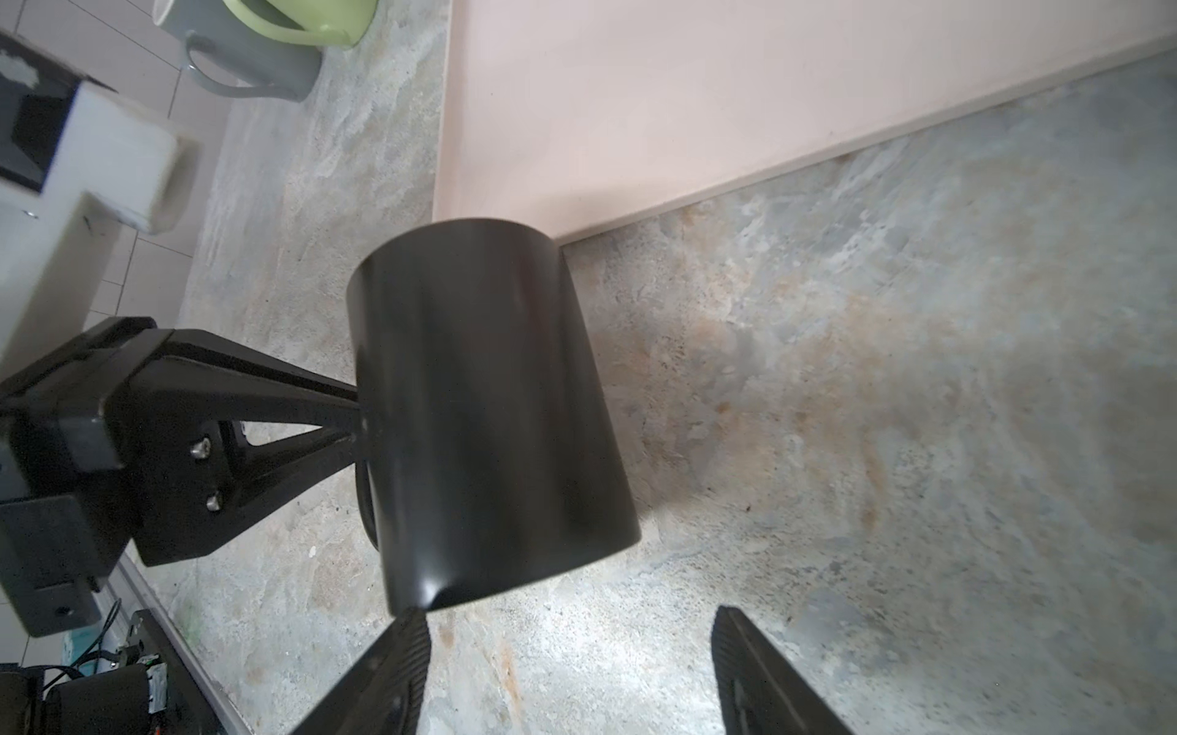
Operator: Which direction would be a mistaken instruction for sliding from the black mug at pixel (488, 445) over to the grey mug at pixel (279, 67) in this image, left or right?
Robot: right
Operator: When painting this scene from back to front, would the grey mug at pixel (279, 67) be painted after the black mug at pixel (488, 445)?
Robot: no
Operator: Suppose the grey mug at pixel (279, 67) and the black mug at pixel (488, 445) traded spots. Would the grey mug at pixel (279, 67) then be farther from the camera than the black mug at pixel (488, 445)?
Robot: no
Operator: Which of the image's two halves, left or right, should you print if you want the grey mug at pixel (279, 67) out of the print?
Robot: right
